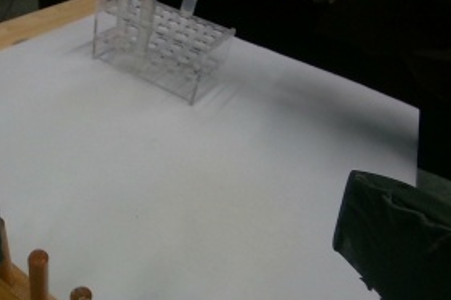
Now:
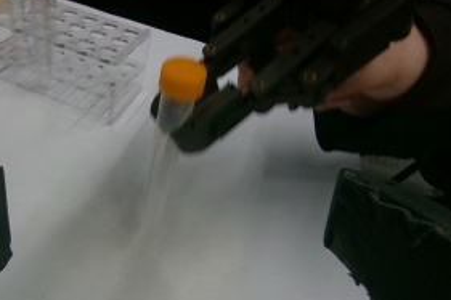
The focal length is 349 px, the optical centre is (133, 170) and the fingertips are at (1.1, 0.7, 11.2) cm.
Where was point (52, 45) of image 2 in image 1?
[151, 35]
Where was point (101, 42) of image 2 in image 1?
[194, 35]
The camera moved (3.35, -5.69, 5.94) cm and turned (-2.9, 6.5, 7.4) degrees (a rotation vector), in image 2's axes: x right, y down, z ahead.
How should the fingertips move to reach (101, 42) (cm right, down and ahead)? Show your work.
Same point in image 1: (194, 35)
Lens distortion: small
Corrected for the turn = (194, 35) rotated by (2.9, -6.5, -7.4) degrees = (136, 12)
Shift in x = 136 - 101 = 35 px
Pixels from centre = 136 - 133 = 3 px
Depth = (focal length · move right - pixels from centre · move ahead) / shift = (349 · 3.35 - 3 · 5.94) / 35 = (1169.15 - 17.82) / 35 = 1151.33 / 35 = 32.9 cm
Right of the camera = (x - centre x) · depth / focal length = (101 - 133) · 32.9 / 349 = -3.0 cm
Down from the camera = (y - centre y) · depth / focal length = (42 - 170) · 32.9 / 349 = -12.1 cm
Offset = (right, down, depth) - fingertips = (-3.0, -12.1, 32.9) - (1.1, 0.7, 11.2) = (-4.1, -12.8, 21.7) cm
Between the fingers? no
